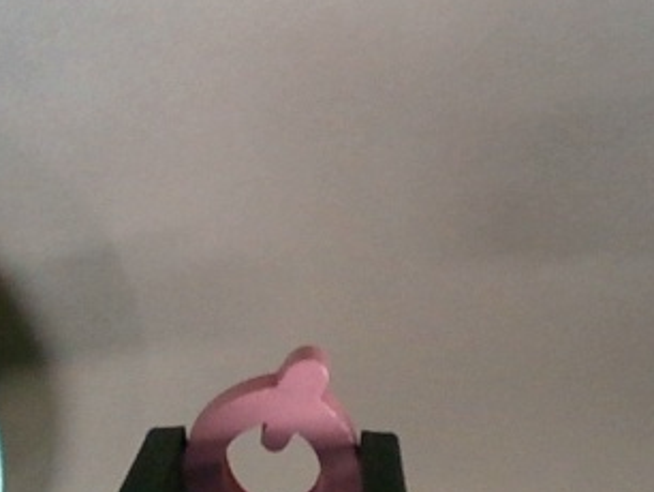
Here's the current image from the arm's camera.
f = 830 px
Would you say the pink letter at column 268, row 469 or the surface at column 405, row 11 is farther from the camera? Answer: Looks like the pink letter at column 268, row 469.
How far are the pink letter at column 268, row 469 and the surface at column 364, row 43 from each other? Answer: 0.156 metres
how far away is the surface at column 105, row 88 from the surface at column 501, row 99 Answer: 0.118 metres
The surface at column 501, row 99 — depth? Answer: I'd say 0.244 metres.
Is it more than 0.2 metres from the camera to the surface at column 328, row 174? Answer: yes
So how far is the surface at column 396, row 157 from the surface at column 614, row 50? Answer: Around 0.071 metres.
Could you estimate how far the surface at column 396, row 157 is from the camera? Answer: The camera is 0.252 metres from the surface at column 396, row 157.
